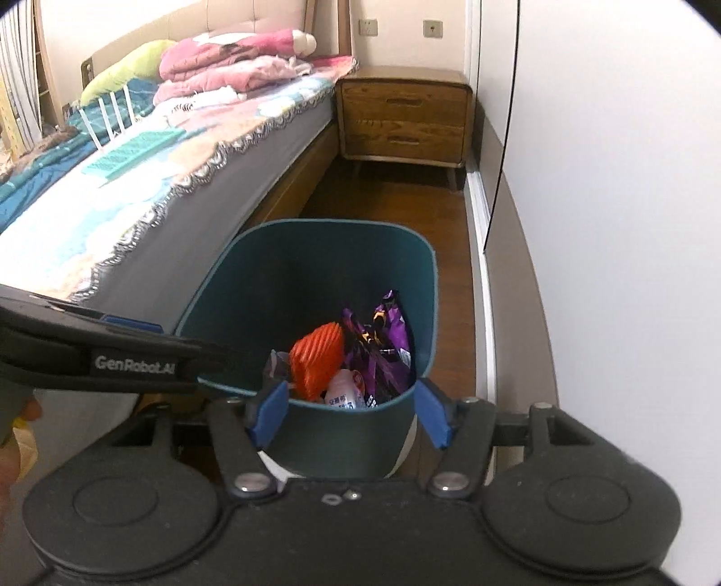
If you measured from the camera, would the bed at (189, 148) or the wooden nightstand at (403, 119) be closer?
The bed.

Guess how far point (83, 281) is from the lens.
About 0.301 metres.

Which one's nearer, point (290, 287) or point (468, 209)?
Point (290, 287).

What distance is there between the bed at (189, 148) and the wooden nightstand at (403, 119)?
About 0.826 metres.

